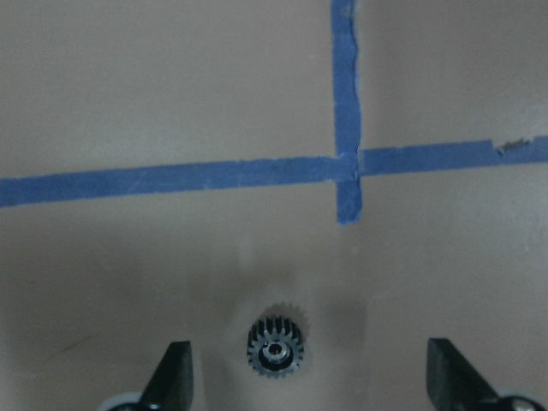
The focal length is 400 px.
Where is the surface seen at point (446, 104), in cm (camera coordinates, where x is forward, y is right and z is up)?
(14.6, 6.3, 3.8)

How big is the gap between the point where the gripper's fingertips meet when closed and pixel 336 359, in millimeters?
15

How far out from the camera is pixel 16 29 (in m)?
0.13

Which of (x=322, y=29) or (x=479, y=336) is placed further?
(x=479, y=336)

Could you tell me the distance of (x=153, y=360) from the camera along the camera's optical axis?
0.16 metres

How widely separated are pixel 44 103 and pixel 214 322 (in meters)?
0.10

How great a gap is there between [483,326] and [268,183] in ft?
0.36

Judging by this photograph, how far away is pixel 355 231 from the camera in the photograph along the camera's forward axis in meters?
0.15

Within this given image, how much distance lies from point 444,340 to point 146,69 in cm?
14.2

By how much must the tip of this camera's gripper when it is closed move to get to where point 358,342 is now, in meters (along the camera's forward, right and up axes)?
(0.004, 0.022, 0.001)

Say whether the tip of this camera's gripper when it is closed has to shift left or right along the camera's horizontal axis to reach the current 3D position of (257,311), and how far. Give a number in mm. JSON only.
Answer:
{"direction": "left", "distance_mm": 20}

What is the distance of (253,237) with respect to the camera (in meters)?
0.15

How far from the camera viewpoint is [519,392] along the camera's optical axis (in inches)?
6.87

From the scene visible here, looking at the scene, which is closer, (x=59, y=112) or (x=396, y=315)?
(x=59, y=112)

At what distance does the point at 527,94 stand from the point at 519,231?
53mm

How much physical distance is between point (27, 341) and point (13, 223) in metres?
0.05

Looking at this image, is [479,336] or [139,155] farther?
[479,336]

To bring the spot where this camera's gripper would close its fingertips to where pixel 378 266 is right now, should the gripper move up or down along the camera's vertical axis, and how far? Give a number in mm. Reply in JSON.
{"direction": "up", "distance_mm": 34}

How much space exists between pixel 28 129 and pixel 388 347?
6.36 inches

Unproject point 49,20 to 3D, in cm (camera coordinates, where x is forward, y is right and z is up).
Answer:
(13.3, -7.6, 6.3)

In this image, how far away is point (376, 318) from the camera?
163 millimetres

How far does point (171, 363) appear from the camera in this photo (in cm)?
12.8

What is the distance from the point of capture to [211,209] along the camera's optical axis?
0.490 ft

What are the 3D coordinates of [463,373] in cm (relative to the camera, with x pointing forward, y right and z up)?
(11.9, 5.6, -5.0)

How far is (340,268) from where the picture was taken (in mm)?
157
